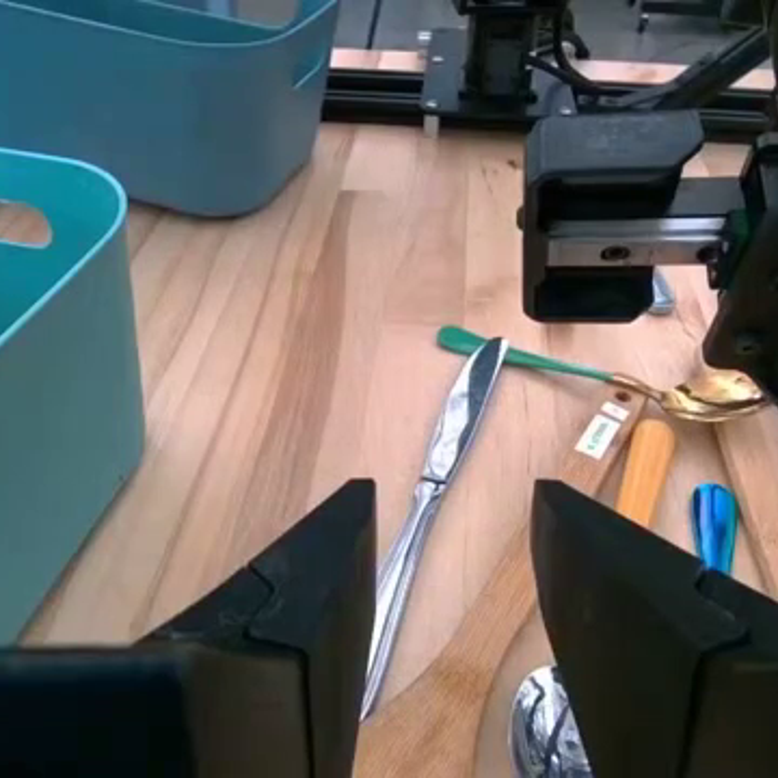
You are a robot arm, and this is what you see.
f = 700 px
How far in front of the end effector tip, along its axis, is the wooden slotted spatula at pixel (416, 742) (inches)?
approx. 2.9 inches
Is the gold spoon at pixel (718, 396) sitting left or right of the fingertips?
right
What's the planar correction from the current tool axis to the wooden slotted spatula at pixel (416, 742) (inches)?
left: 0.1 inches and down: 4.9 inches
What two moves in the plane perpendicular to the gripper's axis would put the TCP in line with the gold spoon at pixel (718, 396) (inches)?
right: 5.5 inches and down: 2.2 inches
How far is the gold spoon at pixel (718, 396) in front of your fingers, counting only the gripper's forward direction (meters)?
approx. 0.206 meters
